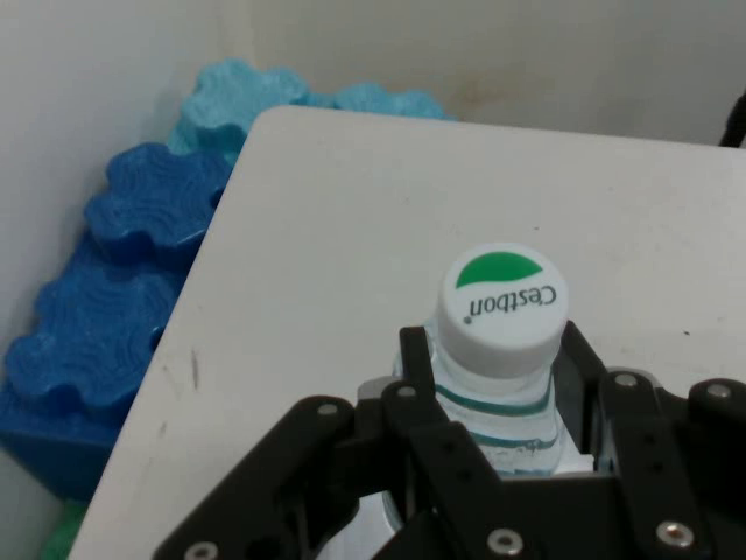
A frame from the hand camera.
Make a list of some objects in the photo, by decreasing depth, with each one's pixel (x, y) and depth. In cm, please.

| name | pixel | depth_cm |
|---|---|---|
| blue plastic stepping stone | [230, 95] | 76.2 |
| light blue plastic object | [229, 96] | 76.2 |
| blue plastic stepping stone | [365, 97] | 76.2 |
| green plastic object | [60, 544] | 65.9 |
| blue plastic stepping stone | [159, 204] | 63.1 |
| blue plastic stepping stone | [69, 454] | 56.8 |
| blue plastic stepping stone | [91, 347] | 54.4 |

